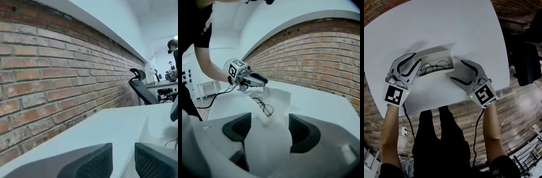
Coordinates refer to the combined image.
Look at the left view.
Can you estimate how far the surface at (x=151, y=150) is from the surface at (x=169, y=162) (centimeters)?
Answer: about 2.1 centimeters
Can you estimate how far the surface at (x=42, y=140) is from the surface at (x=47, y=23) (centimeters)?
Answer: about 72.6 centimeters
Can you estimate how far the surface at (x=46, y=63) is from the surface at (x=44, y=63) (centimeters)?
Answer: about 1.4 centimeters
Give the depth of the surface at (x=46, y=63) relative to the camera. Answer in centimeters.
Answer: about 59.0 centimeters
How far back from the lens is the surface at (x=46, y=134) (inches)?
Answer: about 18.3 inches
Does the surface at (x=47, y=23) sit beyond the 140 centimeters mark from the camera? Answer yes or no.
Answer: no
